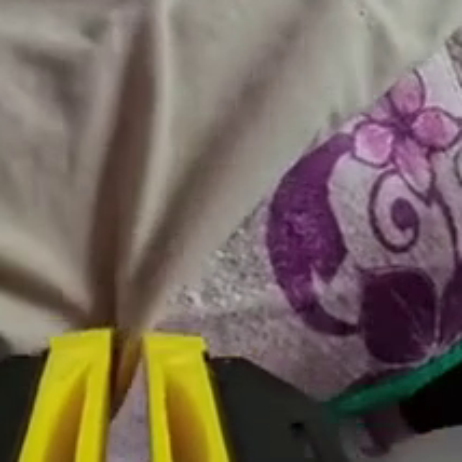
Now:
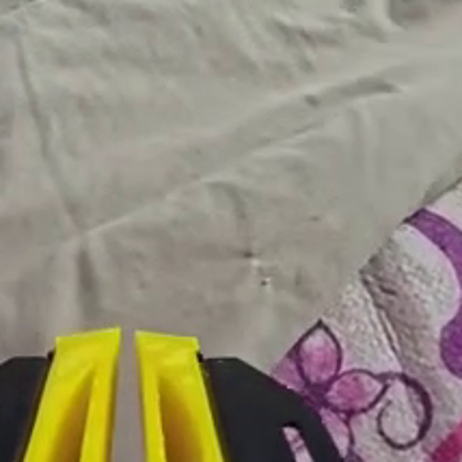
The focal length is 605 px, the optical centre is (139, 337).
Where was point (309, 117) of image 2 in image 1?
out of view
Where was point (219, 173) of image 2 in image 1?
out of view
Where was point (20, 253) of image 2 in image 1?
out of view
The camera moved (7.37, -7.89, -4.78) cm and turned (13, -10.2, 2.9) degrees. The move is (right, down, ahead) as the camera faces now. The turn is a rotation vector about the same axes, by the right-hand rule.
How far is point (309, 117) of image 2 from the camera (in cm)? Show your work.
Match in image 1: out of view, so can't triangulate
Estimated depth ≈ 36.7 cm
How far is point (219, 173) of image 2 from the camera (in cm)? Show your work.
Match in image 1: out of view, so can't triangulate
Estimated depth ≈ 34.6 cm
